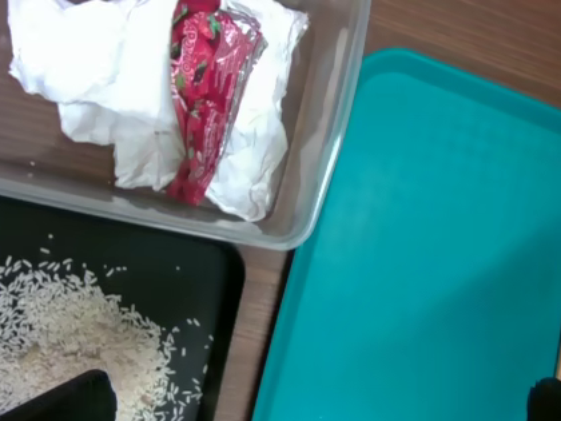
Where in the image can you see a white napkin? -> (95, 80)
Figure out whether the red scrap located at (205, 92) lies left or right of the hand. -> left
